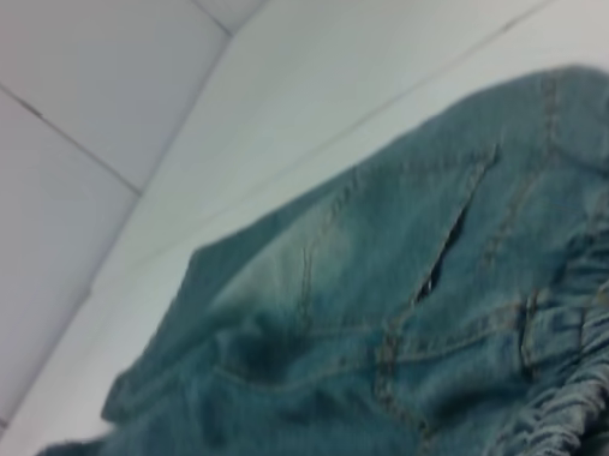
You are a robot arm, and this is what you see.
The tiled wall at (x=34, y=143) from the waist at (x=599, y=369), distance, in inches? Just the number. 36.7
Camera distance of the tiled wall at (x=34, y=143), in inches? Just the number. 40.2
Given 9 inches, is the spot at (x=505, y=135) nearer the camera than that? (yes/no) no
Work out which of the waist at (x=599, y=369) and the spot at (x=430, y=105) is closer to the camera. waist at (x=599, y=369)
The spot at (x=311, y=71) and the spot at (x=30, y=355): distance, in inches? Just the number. 20.4
